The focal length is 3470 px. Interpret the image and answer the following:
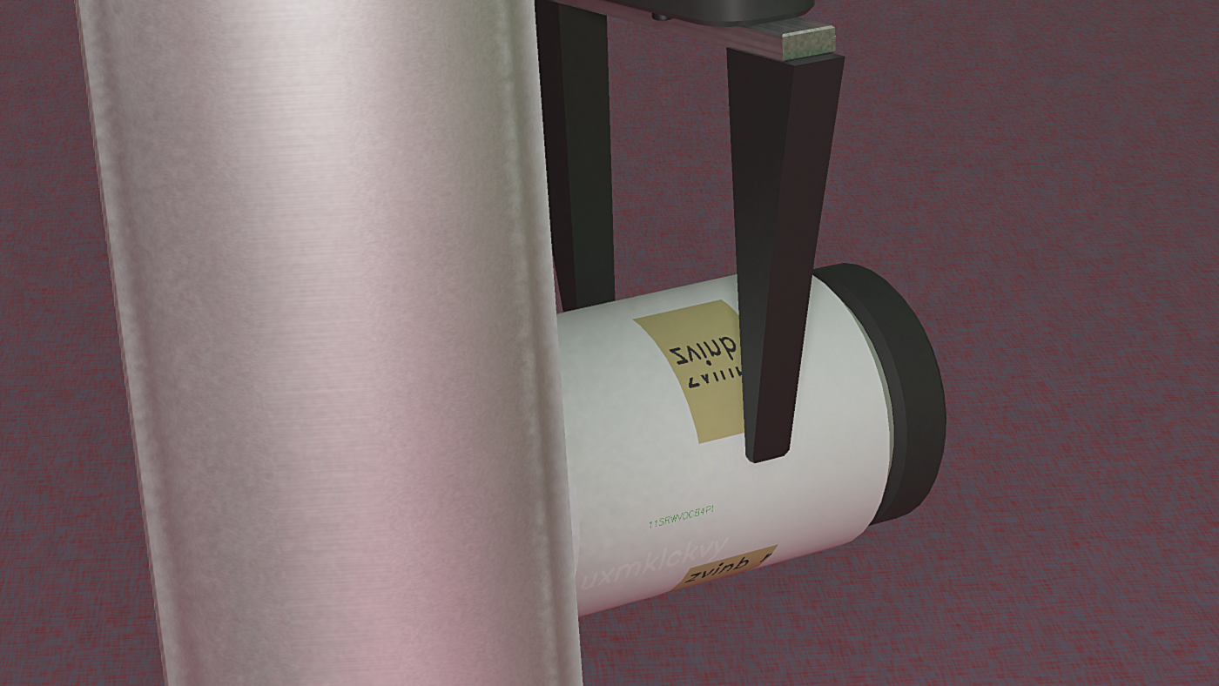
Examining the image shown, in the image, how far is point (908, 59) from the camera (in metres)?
2.727

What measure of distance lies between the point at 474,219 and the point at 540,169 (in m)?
0.018

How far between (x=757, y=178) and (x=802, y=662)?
79.9cm

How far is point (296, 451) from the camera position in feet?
1.372

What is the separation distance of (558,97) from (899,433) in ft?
0.362

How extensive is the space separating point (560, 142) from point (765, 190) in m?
0.083

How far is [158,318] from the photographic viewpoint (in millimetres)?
419

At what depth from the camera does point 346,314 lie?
16.16 inches

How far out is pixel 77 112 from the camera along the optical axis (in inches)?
104.39

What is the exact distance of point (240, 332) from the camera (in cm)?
41.3

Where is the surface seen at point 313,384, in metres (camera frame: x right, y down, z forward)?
(-0.035, 0.005, 0.414)

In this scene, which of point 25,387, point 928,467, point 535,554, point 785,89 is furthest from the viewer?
point 25,387

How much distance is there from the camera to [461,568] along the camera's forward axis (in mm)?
430

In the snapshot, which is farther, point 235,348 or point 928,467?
point 928,467

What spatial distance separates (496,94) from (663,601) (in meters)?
1.192

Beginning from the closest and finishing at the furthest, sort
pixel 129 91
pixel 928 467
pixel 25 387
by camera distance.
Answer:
1. pixel 129 91
2. pixel 928 467
3. pixel 25 387

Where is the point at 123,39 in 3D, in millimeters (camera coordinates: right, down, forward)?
(-57, -35, 404)

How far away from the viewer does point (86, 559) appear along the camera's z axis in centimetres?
167.8

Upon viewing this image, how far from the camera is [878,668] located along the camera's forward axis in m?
1.506

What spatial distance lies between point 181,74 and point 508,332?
0.053 m

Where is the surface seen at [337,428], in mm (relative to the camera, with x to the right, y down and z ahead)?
(-33, 10, 417)

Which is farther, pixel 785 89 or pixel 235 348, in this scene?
pixel 785 89

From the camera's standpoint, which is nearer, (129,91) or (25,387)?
(129,91)
